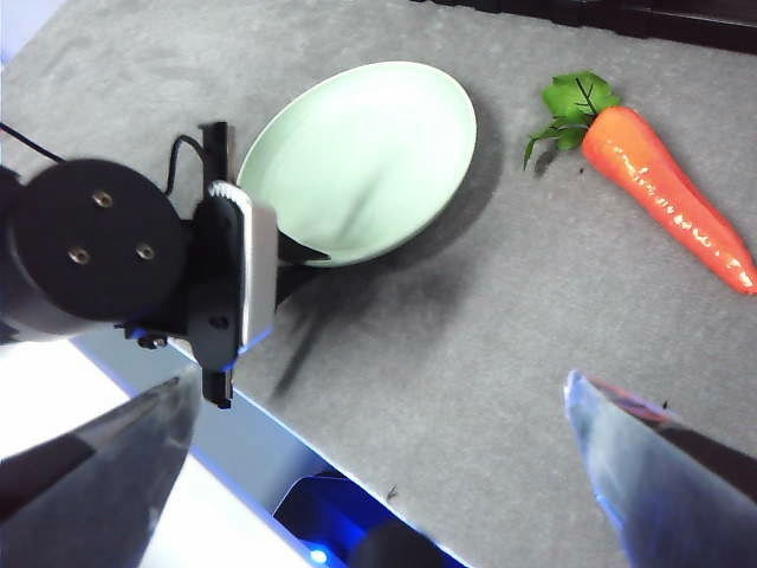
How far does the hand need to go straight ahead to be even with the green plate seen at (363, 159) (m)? Approximately 0.335 meters.
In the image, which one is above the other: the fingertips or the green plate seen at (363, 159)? The green plate seen at (363, 159).
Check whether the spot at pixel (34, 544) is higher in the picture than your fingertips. No.
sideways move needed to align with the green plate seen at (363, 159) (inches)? 0.8 inches to the left.
